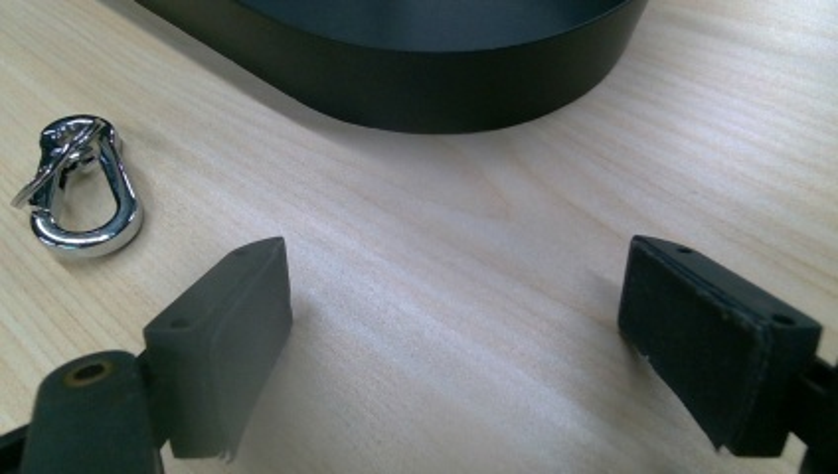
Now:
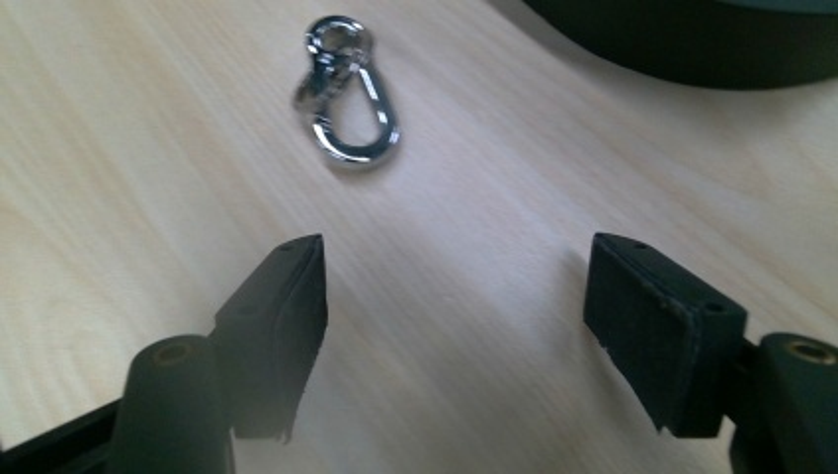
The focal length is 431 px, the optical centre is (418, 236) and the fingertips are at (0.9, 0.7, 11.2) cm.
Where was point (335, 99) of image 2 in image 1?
[75, 191]
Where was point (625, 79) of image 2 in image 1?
[370, 137]
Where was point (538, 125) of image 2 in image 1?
[290, 187]
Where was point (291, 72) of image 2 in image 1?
[29, 172]
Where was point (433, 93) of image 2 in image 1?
[185, 174]
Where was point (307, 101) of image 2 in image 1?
[29, 193]
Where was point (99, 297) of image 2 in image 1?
out of view
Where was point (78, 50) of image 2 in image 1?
out of view
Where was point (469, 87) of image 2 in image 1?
[221, 163]
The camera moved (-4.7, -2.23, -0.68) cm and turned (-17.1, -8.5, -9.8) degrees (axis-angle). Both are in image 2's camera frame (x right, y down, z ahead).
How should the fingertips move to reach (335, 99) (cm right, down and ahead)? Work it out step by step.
Same point in image 1: (75, 191)
Lens distortion: small
Without the rotation = (75, 191) rotated by (17.1, 8.5, 9.8) degrees = (166, 11)
Shift in x = 166 - 335 = -169 px
Pixels from centre = 166 - 418 = -252 px
Depth = (focal length · move right - pixels from centre · move ahead) / shift = (431 · (-4.7) - (-252) · (-0.68)) / (-169) = (-2025.7 - 171.36) / (-169) = -2197.06 / (-169) = 13.0 cm
Right of the camera = (x - centre x) · depth / focal length = (335 - 418) · 13.0 / 431 = -2.5 cm
Down from the camera = (y - centre y) · depth / focal length = (99 - 236) · 13.0 / 431 = -4.1 cm
From the fingertips = (right, down, depth) - fingertips = (-2.5, -4.1, 13.0) - (0.9, 0.7, 11.2) = (-3.4, -4.8, 1.8) cm
Would the fingertips close on that exact spot? no
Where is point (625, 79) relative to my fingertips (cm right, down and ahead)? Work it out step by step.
Same point in image 1: (370, 137)
Lens distortion: small
Without the rotation = (370, 137) rotated by (17.1, 8.5, 9.8) degrees = (464, -14)
Shift in x = 464 - 625 = -161 px
Pixels from centre = 464 - 418 = 46 px
Depth = (focal length · move right - pixels from centre · move ahead) / shift = (431 · (-4.7) - 46 · (-0.68)) / (-161) = (-2025.7 - (-31.28)) / (-161) = -1994.42 / (-161) = 12.4 cm
Right of the camera = (x - centre x) · depth / focal length = (625 - 418) · 12.4 / 431 = 6.0 cm
Down from the camera = (y - centre y) · depth / focal length = (79 - 236) · 12.4 / 431 = -4.5 cm
From the fingertips = (right, down, depth) - fingertips = (6.0, -4.5, 12.4) - (0.9, 0.7, 11.2) = (5.1, -5.2, 1.2) cm
Would the fingertips close on that exact spot? no
